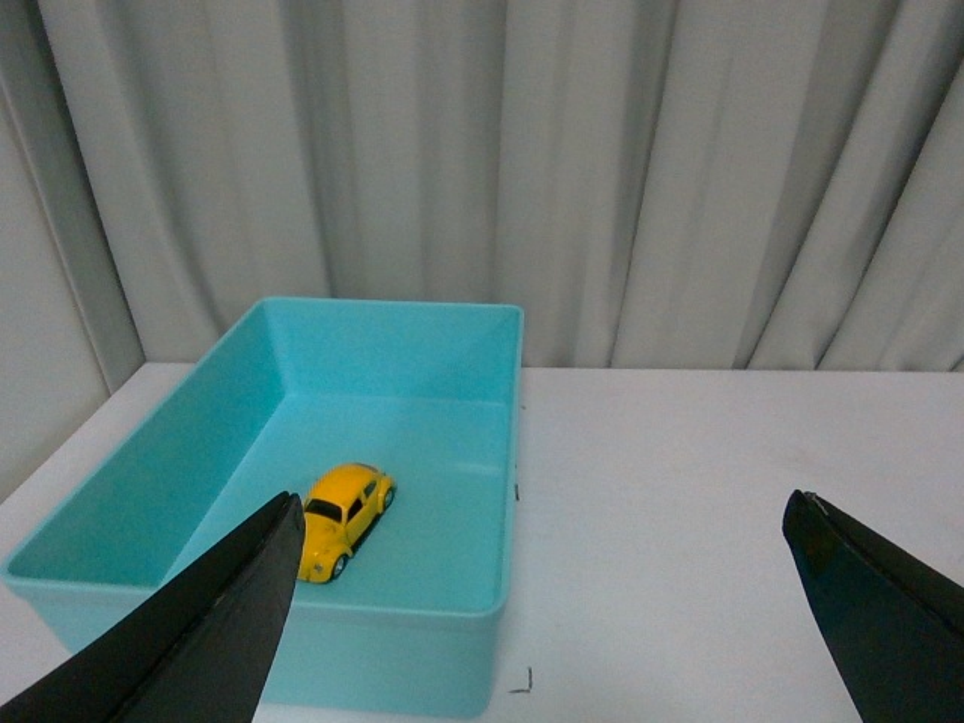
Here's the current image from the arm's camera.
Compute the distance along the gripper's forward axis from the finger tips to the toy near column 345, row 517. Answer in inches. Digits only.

8.2

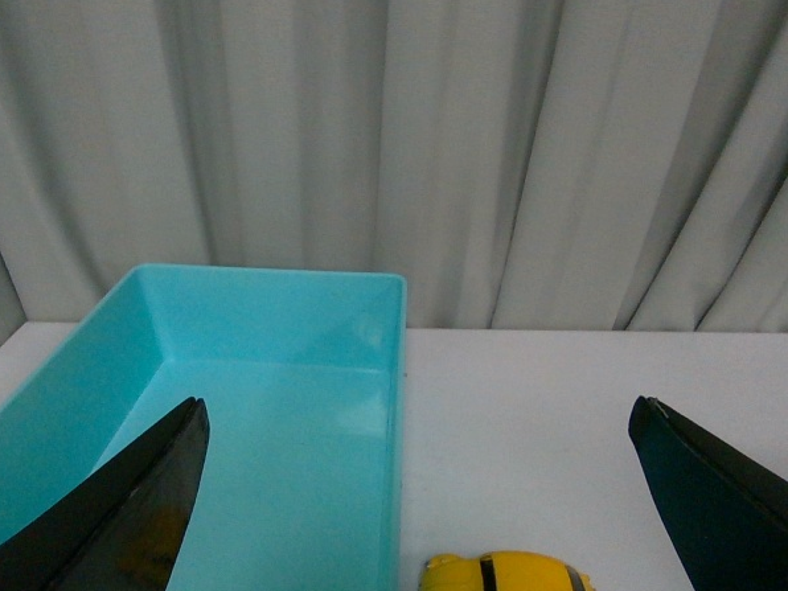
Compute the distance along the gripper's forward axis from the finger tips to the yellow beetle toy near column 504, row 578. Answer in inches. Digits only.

3.6

